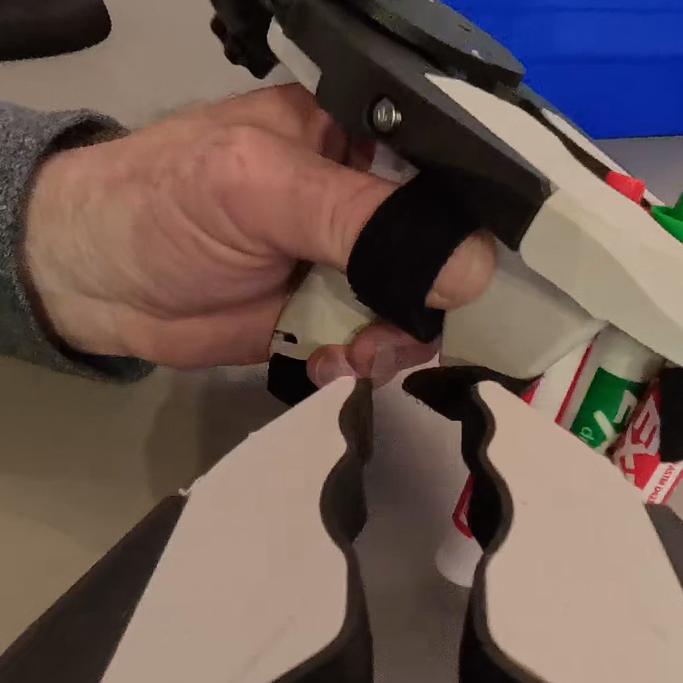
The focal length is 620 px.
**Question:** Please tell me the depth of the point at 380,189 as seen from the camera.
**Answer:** About 0.148 meters from the camera.

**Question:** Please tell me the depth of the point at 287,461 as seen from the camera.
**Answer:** About 0.100 meters from the camera.

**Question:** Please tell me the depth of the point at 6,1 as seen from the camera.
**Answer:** About 0.438 meters from the camera.

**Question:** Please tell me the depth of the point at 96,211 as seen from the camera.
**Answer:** About 0.197 meters from the camera.

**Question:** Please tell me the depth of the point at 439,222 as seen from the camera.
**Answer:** About 0.139 meters from the camera.

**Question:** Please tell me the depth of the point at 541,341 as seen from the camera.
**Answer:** About 0.138 meters from the camera.

